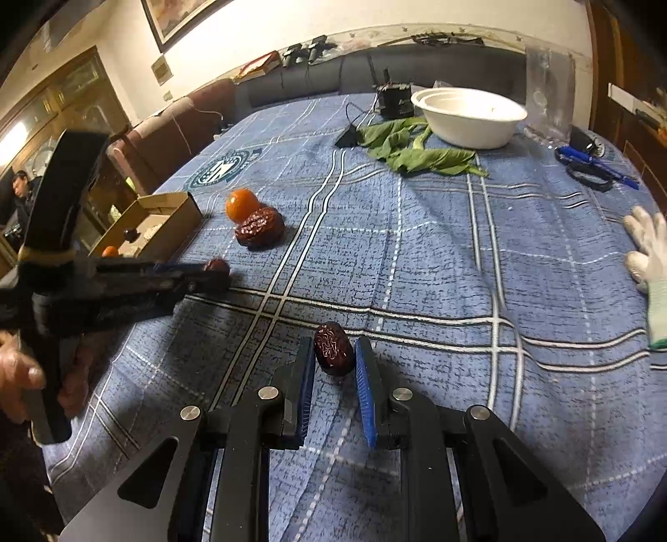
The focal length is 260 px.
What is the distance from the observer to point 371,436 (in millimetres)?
67

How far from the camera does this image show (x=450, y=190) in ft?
0.654

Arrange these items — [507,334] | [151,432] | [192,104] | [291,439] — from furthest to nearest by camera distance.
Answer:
[192,104] → [151,432] → [507,334] → [291,439]

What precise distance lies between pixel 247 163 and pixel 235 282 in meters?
0.235

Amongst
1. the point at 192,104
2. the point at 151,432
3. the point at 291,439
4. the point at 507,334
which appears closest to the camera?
the point at 291,439

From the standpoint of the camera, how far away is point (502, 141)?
20.7 cm

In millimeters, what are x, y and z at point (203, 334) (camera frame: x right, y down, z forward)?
(-95, 41, 171)

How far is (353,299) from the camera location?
0.159m

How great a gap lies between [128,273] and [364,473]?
19.6cm

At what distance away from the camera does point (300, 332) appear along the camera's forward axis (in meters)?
0.154

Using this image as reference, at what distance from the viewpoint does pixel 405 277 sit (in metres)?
0.160

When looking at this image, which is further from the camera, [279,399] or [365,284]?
[365,284]

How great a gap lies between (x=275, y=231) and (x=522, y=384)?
7.74 inches

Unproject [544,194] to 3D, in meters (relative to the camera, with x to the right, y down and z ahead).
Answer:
(0.197, -0.078, 0.167)

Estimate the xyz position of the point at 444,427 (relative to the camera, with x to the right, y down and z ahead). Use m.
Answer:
(0.035, 0.046, 0.064)

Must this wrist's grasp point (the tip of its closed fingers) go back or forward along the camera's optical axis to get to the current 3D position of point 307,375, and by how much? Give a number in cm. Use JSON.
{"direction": "back", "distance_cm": 3.5}

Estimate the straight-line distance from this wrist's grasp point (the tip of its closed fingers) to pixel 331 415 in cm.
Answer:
3.5

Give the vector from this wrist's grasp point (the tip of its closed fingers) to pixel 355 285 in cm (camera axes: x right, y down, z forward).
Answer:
(1.5, -3.2, 3.5)

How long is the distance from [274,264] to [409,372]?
0.127 metres

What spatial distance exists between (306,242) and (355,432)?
0.466ft

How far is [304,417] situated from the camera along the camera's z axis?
0.247 feet

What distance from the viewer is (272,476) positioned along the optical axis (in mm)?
101

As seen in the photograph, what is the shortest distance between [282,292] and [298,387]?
99mm

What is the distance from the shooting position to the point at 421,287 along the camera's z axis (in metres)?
0.152

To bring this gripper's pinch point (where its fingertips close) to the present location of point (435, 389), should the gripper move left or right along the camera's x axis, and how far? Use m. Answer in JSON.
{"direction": "right", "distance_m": 0.051}

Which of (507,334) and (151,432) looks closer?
(507,334)

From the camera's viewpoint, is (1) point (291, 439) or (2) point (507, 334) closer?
(1) point (291, 439)
